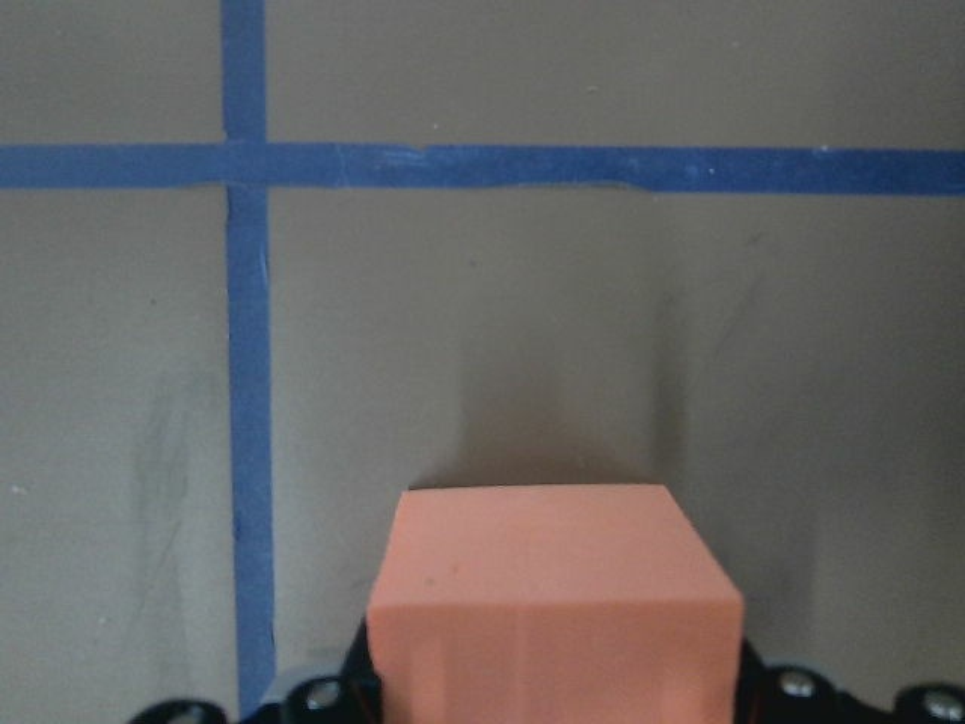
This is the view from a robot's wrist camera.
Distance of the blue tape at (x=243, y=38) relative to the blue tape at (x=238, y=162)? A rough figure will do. approximately 3 cm
